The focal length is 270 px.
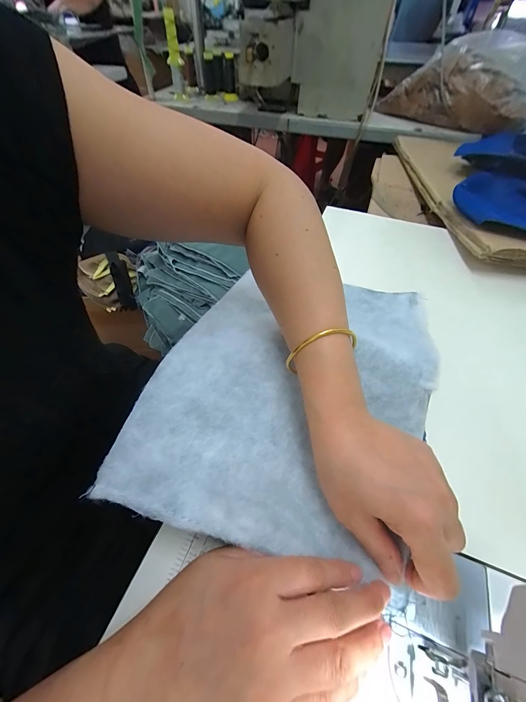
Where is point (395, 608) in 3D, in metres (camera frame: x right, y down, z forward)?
(0.091, 0.177, 0.187)

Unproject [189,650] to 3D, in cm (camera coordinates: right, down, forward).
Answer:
(-4.0, 16.1, 14.6)

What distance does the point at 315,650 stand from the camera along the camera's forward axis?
6.08 inches

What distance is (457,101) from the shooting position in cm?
78.0

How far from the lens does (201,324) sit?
29.4 cm

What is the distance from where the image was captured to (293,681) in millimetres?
145

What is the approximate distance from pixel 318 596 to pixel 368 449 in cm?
9.4

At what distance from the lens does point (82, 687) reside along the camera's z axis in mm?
135

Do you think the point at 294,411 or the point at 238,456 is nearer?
the point at 238,456

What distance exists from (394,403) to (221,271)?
0.404 meters

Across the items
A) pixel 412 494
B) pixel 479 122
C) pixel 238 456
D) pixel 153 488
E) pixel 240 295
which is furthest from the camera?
pixel 479 122

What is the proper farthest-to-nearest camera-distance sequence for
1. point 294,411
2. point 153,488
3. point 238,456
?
point 294,411 → point 238,456 → point 153,488

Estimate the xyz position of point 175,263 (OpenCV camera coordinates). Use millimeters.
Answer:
(-180, -180, 554)

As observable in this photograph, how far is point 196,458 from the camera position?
0.715 ft

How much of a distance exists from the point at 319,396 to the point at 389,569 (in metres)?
0.131

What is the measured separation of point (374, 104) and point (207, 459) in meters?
1.248

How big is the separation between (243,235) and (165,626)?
27.9 centimetres

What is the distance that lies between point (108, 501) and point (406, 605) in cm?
21.5

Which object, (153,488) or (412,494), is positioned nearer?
(412,494)

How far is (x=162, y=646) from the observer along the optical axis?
0.147 m

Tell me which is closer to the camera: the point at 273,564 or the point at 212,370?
the point at 273,564

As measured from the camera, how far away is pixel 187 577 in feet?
0.566

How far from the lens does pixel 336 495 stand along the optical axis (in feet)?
0.608
